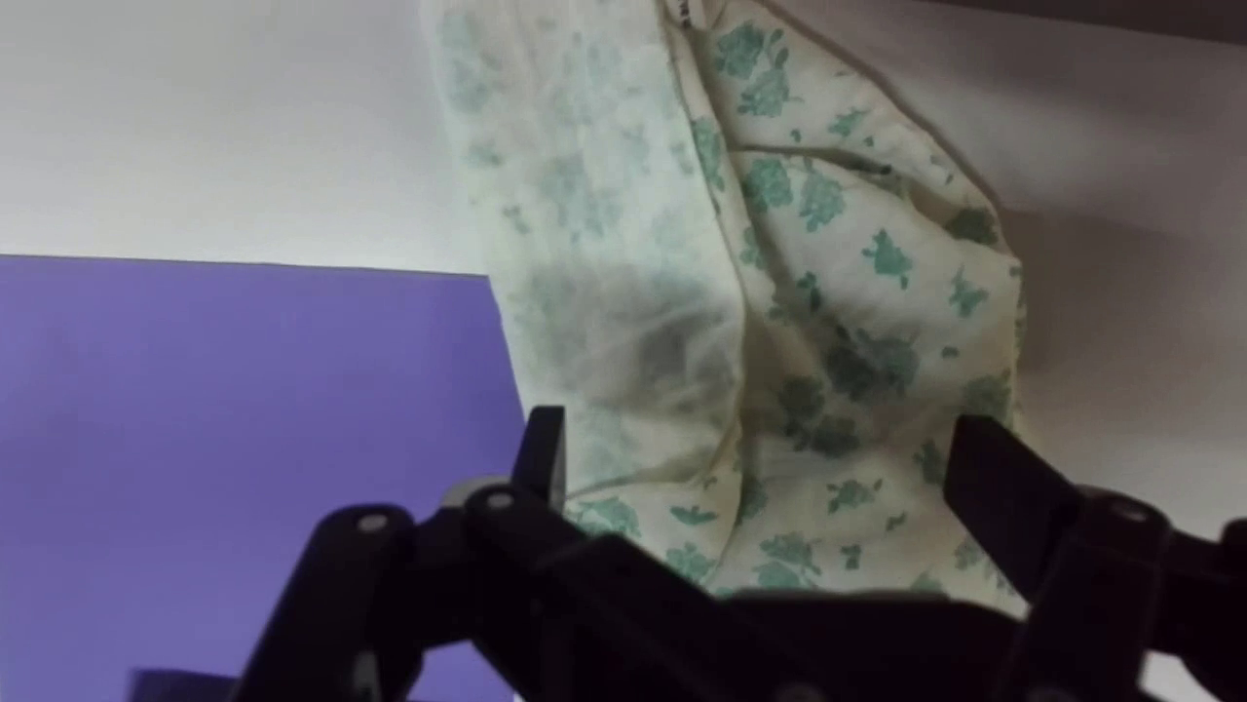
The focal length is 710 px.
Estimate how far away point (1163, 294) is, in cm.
21.0
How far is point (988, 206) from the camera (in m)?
0.192
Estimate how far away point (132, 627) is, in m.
0.230
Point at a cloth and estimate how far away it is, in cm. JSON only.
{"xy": [755, 271], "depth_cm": 17.7}
